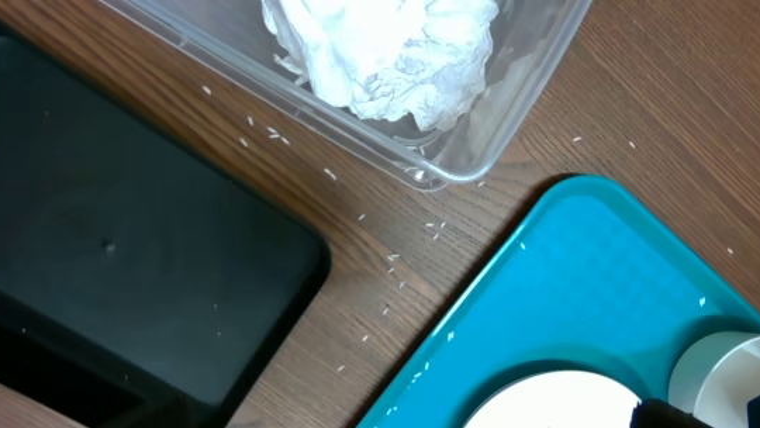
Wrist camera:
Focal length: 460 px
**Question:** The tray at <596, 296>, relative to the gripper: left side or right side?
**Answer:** Right

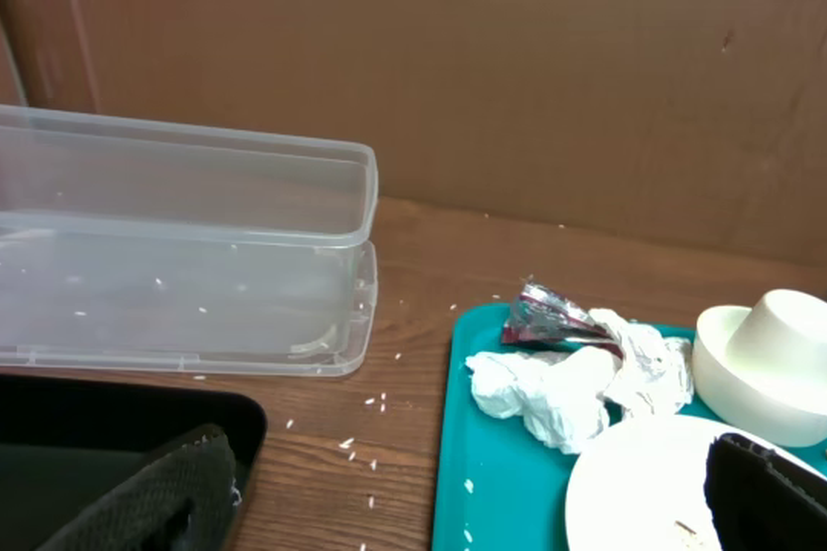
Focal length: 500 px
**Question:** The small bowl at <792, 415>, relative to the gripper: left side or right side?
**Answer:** Right

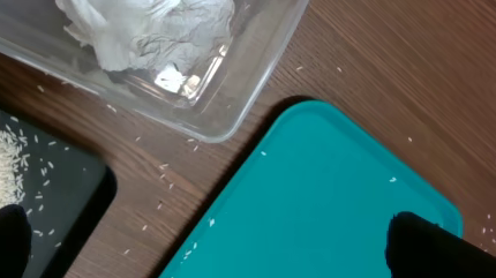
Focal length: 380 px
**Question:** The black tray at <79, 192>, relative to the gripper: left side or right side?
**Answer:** Left

